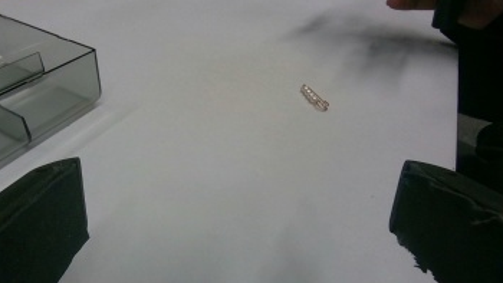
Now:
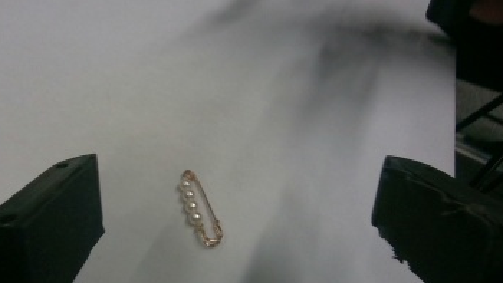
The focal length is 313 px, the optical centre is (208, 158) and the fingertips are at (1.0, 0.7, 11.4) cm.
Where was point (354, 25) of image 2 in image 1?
[389, 36]
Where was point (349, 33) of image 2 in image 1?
[386, 40]
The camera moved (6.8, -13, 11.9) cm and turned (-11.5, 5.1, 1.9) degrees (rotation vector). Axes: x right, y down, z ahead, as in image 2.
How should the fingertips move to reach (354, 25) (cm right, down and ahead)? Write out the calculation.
Same point in image 1: (389, 36)
Lens distortion: small
Corrected for the turn = (389, 36) rotated by (11.5, -5.1, -1.9) degrees = (365, -41)
Shift in y = -41 - 25 = -66 px
Pixels from centre = -41 - 158 = -199 px
Depth = (focal length · move down - pixels from centre · move ahead) / shift = (313 · (-13) - (-199) · 11.9) / (-66) = (-4069 - (-2368.1)) / (-66) = -1700.9 / (-66) = 25.8 cm
Right of the camera ≈ 12.1 cm
Down from the camera ≈ -11.1 cm
From the fingertips = (right, down, depth) - fingertips = (12.1, -11.1, 25.8) - (1.0, 0.7, 11.4) = (11.1, -11.8, 14.4) cm
Would the fingertips close on that exact spot? no
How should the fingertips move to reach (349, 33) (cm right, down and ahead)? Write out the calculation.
Same point in image 1: (386, 40)
Lens distortion: small
Corrected for the turn = (386, 40) rotated by (11.5, -5.1, -1.9) degrees = (362, -37)
Shift in y = -37 - 33 = -70 px
Pixels from centre = -37 - 158 = -195 px
Depth = (focal length · move down - pixels from centre · move ahead) / shift = (313 · (-13) - (-195) · 11.9) / (-70) = (-4069 - (-2320.5)) / (-70) = -1748.5 / (-70) = 25.0 cm
Right of the camera ≈ 11.4 cm
Down from the camera ≈ -10.1 cm
From the fingertips = (right, down, depth) - fingertips = (11.4, -10.1, 25.0) - (1.0, 0.7, 11.4) = (10.4, -10.8, 13.6) cm
Would the fingertips close on that exact spot? no
